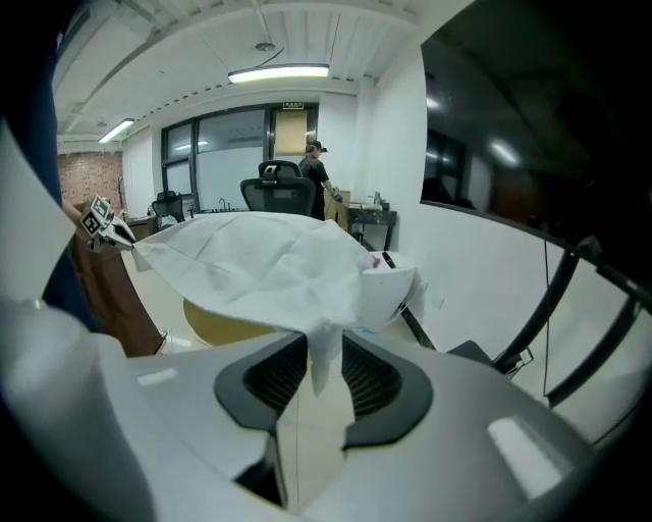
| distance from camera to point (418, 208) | 3.7ft |
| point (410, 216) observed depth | 4.0ft |
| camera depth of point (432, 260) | 3.2ft |
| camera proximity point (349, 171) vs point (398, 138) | Point (398, 138) |
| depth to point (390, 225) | 4.9ft |
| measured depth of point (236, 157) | 7.8ft |
